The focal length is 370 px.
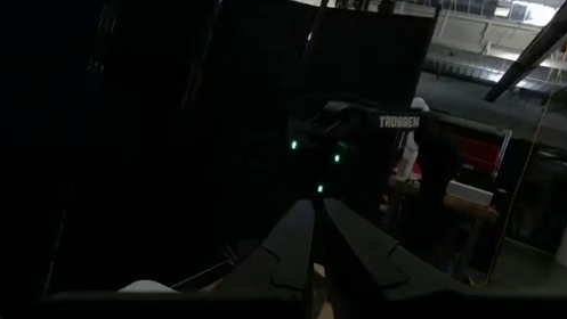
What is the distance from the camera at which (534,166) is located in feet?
13.33

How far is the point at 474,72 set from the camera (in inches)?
146.82

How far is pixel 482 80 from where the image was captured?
383.6 centimetres

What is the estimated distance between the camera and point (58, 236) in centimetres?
146.9

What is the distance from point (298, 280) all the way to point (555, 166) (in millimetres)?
4949

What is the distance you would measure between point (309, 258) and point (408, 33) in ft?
4.93

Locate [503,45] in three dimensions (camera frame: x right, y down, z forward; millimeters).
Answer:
(2055, -1071, 3376)

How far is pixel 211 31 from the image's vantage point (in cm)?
167.3

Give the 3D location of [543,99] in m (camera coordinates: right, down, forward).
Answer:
(2.817, -0.649, 3.914)

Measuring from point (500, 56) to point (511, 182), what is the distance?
1423 mm

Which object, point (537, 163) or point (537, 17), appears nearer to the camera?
point (537, 17)

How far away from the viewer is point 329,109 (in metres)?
0.60

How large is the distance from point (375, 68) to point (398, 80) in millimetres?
102

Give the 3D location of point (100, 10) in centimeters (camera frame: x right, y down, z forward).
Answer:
(-67.2, -54.8, 134.9)

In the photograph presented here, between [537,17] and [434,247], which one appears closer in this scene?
[434,247]

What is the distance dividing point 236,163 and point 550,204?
3964 mm

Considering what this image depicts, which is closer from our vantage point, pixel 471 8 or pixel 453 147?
pixel 453 147

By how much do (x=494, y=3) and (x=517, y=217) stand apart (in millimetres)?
2503

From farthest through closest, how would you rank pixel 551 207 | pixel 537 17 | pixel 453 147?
1. pixel 551 207
2. pixel 537 17
3. pixel 453 147

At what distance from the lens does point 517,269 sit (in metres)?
3.81

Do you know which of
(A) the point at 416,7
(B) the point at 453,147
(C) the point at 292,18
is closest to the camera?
(B) the point at 453,147

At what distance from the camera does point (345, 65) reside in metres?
1.50

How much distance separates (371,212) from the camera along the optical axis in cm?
148.1
